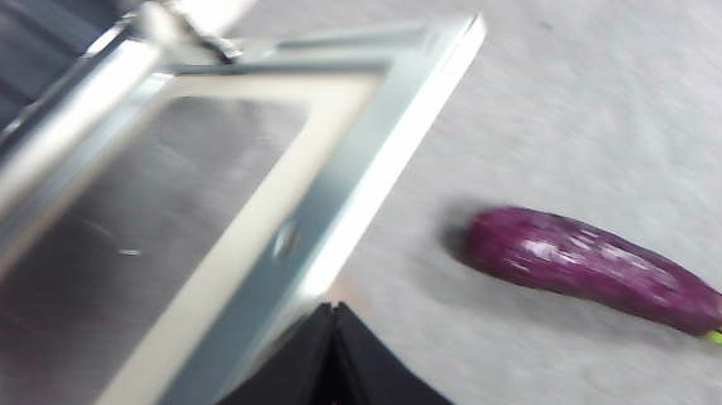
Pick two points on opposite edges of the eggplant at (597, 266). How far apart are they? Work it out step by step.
True size ≈ 3.6 cm
Endpoints: (588, 299), (608, 232)
Size in pixels = √((608 - 588)² + (299 - 232)²) = 70 px
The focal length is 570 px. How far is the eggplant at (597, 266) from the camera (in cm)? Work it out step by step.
Depth = focal length · true size / size in pixels = 570 · 3.6 / 70 = 29.3 cm
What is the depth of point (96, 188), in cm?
28.6
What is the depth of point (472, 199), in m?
0.323
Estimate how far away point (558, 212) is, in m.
0.330
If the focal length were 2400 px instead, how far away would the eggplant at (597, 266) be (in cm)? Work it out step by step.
Depth = focal length · true size / size in pixels = 2400 · 3.6 / 70 = 123.4 cm
